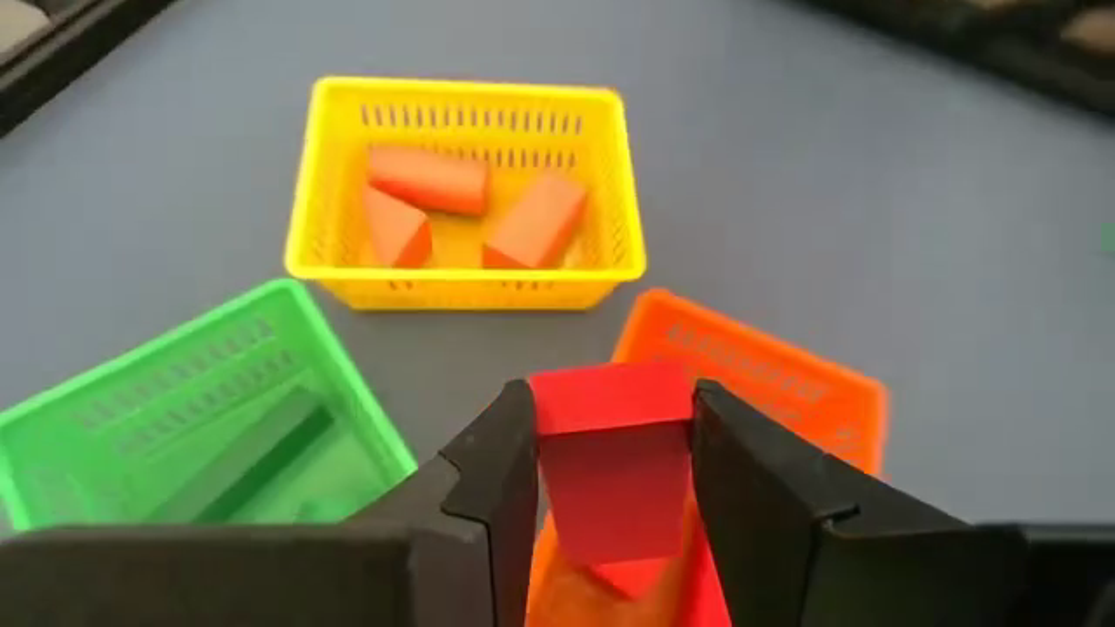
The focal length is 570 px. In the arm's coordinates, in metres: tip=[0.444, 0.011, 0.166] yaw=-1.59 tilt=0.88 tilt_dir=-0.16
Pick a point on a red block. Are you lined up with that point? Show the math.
Red block: at (607, 404)
Going straight down, the gripper lands at: (613, 417)
Gap right in the image ≈ -0.002 m
Gap up in the image ≈ 0.001 m
Image right, in the arm's axes = (cos(yaw), sin(yaw)) = (cos(-1.59), sin(-1.59)) = (-0.019, -1.000)
Image up, in the arm's axes = (-sin(yaw), cos(yaw)) = (1.000, -0.019)
Move = gap right × image right + gap up × image up = -0.002 × (-0.019, -1.000) + 0.001 × (1.000, -0.019) = (0.001, 0.002) m
Goal = tip + move = (0.444, 0.011) + (0.001, 0.002) = (0.445, 0.013) m
Distance to move = √(0.001² + 0.002²) = 0.002 m
Lined up (within 0.02 m)? 0.002 < 0.02, so yes
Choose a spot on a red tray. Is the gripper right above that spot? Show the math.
Red tray: at (767, 387)
Going straight down, the gripper lands at: (613, 417)
Gap right in the image ≈ 0.109 m
Gap up in the image ≈ 0.066 m
Image right, in the arm's axes = (cos(yaw), sin(yaw)) = (cos(-1.59), sin(-1.59)) = (-0.019, -1.000)
Image up, in the arm's axes = (-sin(yaw), cos(yaw)) = (1.000, -0.019)
Move = gap right × image right + gap up × image up = 0.109 × (-0.019, -1.000) + 0.066 × (1.000, -0.019) = (0.064, -0.110) m
Goal = tip + move = (0.444, 0.011) + (0.064, -0.110) = (0.508, -0.099) m
Distance to move = √(0.064² + (-0.110)²) = 0.127 m
Lined up (within 0.02 m)? 0.127 ≥ 0.02, so no
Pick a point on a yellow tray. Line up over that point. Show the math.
Yellow tray: at (462, 276)
Going straight down, the gripper lands at: (613, 417)
Gap right in the image ≈ -0.037 m
Gap up in the image ≈ 0.104 m
Image right, in the arm's axes = (cos(yaw), sin(yaw)) = (cos(-1.59), sin(-1.59)) = (-0.019, -1.000)
Image up, in the arm's axes = (-sin(yaw), cos(yaw)) = (1.000, -0.019)
Move = gap right × image right + gap up × image up = -0.037 × (-0.019, -1.000) + 0.104 × (1.000, -0.019) = (0.105, 0.035) m
Goal = tip + move = (0.444, 0.011) + (0.105, 0.035) = (0.549, 0.046) m
Distance to move = √(0.105² + 0.035²) = 0.111 m
Lined up to begin with (within 0.02 m)? 0.111 ≥ 0.02, so no
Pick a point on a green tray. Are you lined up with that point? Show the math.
Green tray: at (103, 434)
Going straight down, the gripper lands at: (613, 417)
Gap right in the image ≈ -0.168 m
Gap up in the image ≈ 0.030 m (as if seen from straight overhead; perspective puts the point's pixel below the landing spot)
Image right, in the arm's axes = (cos(yaw), sin(yaw)) = (cos(-1.59), sin(-1.59)) = (-0.019, -1.000)
Image up, in the arm's axes = (-sin(yaw), cos(yaw)) = (1.000, -0.019)
Move = gap right × image right + gap up × image up = -0.168 × (-0.019, -1.000) + 0.030 × (1.000, -0.019) = (0.033, 0.167) m
Goal = tip + move = (0.444, 0.011) + (0.033, 0.167) = (0.477, 0.178) m
Distance to move = √(0.033² + 0.167²) = 0.170 m
Lined up (within 0.02 m)? 0.170 ≥ 0.02, so no
